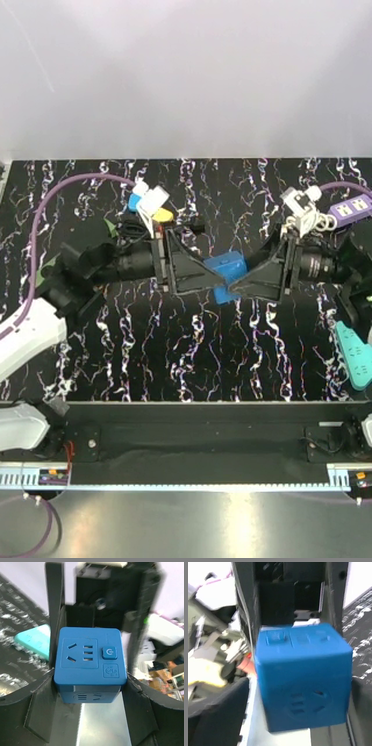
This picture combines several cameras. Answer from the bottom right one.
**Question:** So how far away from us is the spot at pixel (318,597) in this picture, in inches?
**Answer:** About 8.1 inches

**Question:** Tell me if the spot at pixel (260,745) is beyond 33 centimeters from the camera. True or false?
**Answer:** True

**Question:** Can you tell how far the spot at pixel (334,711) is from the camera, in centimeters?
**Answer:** About 12.2 centimeters

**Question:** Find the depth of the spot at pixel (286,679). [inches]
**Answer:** About 4.3 inches

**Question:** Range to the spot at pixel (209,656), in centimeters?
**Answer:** About 246.0 centimeters

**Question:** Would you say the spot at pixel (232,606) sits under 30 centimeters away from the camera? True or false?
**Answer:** False

